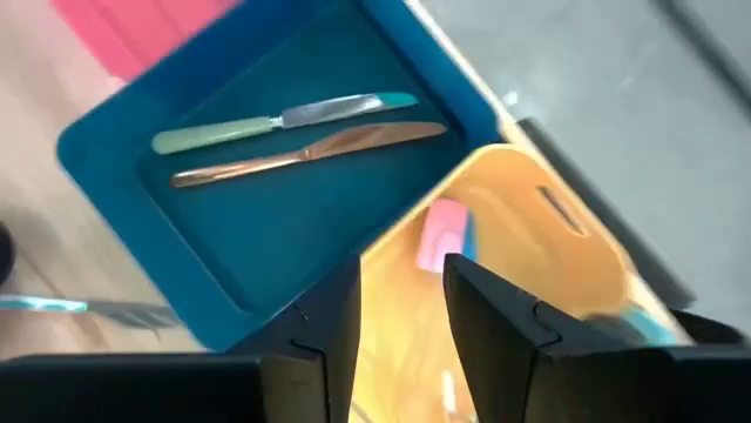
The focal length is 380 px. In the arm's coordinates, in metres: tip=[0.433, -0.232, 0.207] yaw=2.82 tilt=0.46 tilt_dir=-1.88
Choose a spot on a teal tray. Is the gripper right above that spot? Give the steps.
Teal tray: pixel (236, 241)
Going straight down, the gripper lands at: (388, 255)
Error right in the picture ~ -0.127 m
Error up in the picture ~ 0.011 m
Picture right, in the arm's axes = (cos(yaw), sin(yaw)) = (cos(2.82), sin(2.82)) = (-0.949, 0.316)
Picture up, in the arm's axes = (-sin(yaw), cos(yaw)) = (-0.316, -0.949)
Move = error right * picture right + error up * picture up = -0.127 * (-0.949, 0.316) + 0.011 * (-0.316, -0.949) = (0.117, -0.051) m
Target = tip + move = (0.433, -0.232) + (0.117, -0.051) = (0.550, -0.283) m
Length of the move = sqrt(0.117**2 + (-0.051)**2) = 0.128 m
Lined up (within 0.02 m)? 0.128 >= 0.02, so no
